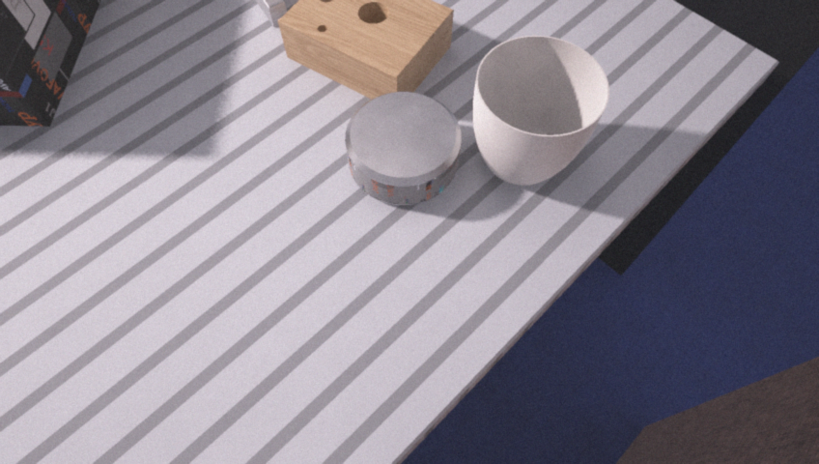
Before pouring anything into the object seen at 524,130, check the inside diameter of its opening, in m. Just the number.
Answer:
0.08
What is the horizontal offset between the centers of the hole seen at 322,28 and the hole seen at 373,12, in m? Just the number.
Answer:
0.04
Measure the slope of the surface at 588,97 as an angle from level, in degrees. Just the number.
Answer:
86
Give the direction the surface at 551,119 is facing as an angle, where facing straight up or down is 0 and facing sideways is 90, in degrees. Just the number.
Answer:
70
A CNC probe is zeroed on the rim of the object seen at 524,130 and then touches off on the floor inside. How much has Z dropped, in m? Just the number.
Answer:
0.08
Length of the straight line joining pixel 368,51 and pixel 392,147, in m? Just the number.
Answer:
0.09
